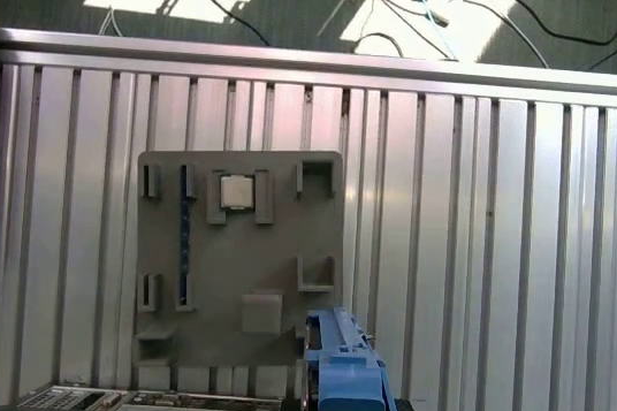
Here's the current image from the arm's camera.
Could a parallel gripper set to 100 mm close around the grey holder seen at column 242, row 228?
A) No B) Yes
A
